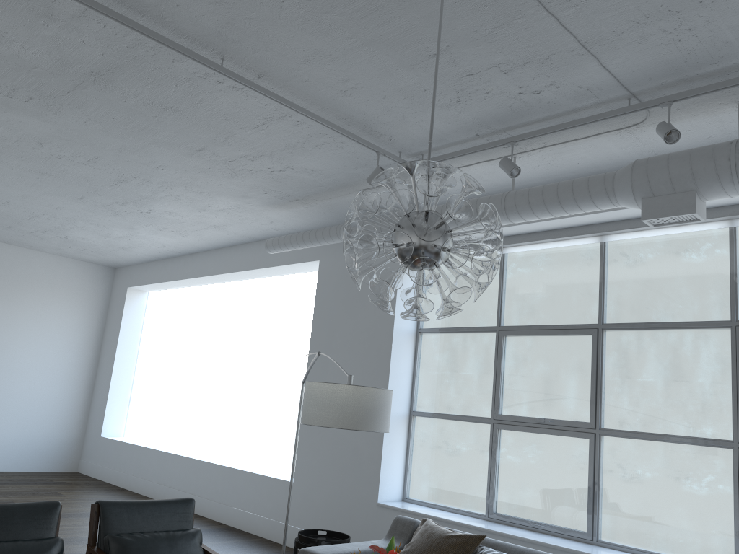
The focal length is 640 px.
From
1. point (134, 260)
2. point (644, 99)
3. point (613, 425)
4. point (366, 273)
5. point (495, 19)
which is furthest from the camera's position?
point (613, 425)

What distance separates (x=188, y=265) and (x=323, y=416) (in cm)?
635

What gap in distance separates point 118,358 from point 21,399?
1437 mm

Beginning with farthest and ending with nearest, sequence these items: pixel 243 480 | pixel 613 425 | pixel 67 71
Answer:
pixel 613 425, pixel 243 480, pixel 67 71

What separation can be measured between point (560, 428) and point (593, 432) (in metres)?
0.27

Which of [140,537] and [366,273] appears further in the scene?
[140,537]

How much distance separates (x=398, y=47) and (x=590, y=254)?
16483mm

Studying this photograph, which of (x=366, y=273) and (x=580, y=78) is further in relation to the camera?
(x=580, y=78)

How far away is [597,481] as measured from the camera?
4.59 m

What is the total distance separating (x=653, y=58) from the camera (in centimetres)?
322

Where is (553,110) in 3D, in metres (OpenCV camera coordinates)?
(1.10, -1.00, 3.83)

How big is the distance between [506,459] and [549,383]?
2453 mm

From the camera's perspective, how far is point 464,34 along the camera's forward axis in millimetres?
3173

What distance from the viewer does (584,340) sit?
18474 millimetres

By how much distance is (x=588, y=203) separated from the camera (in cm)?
400

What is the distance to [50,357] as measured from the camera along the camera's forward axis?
9695 mm

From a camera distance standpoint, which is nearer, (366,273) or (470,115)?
(366,273)

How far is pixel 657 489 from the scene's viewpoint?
698 inches

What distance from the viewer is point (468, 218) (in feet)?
6.53

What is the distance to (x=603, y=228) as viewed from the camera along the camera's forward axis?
4862 mm

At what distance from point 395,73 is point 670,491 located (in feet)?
58.8

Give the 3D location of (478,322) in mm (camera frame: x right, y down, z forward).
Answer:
(2814, 1161, 16471)

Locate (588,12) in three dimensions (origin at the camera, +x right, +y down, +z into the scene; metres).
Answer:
(1.00, -1.21, 2.92)
